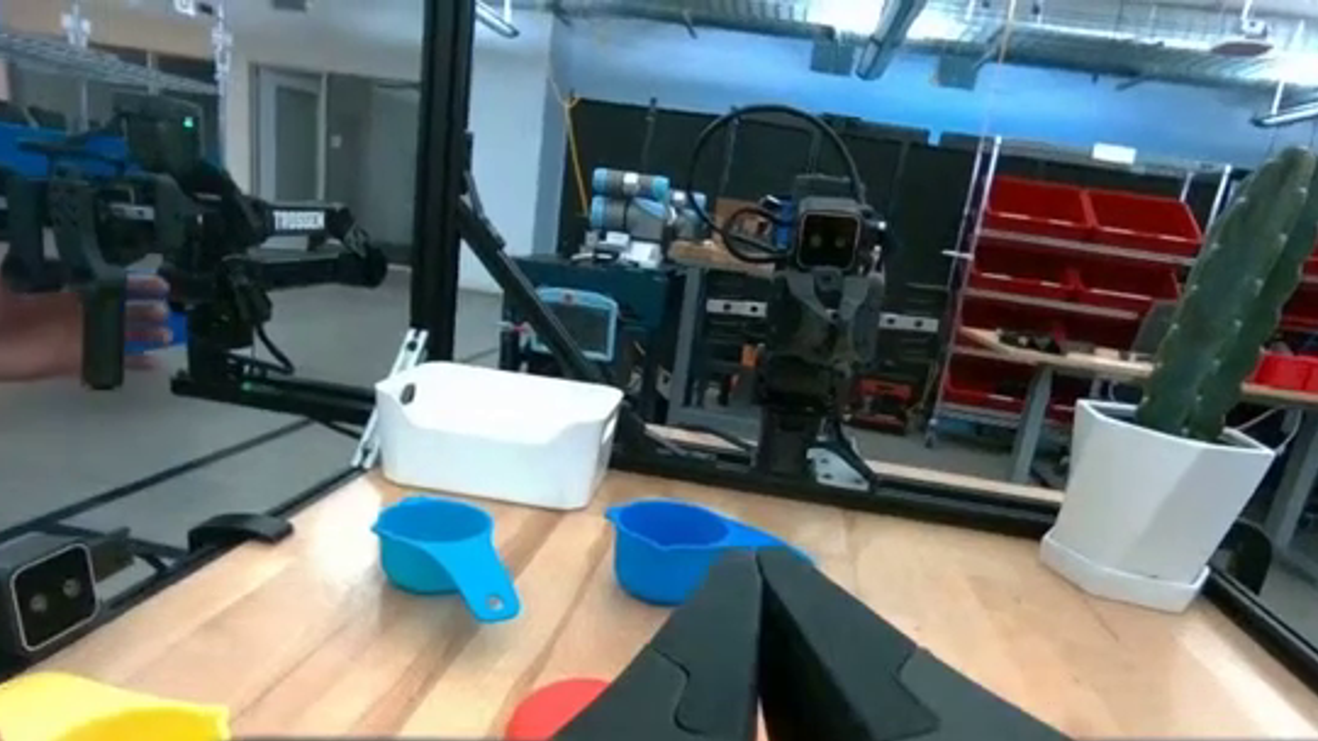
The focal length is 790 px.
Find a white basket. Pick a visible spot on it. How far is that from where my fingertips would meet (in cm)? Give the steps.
Where the fingertips would meet: at (751, 577), depth: about 10.9 cm
White basket: at (500, 435), depth: about 62.9 cm
Forward = object depth - fingertip depth = 62.9 - 10.9 = 52.0 cm
Right of the fingertips: about -14.9 cm
Down from the fingertips: about -2.5 cm
Straight-line distance = sqrt(forward^2 + right^2 + down^2) = sqrt(52.0^2 + (-14.9)^2 + (-2.5)^2) = 54.2 cm
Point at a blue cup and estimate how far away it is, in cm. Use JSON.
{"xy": [456, 569], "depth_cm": 44.7}
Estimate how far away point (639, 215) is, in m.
2.723
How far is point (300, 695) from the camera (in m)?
0.375
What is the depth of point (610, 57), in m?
4.782
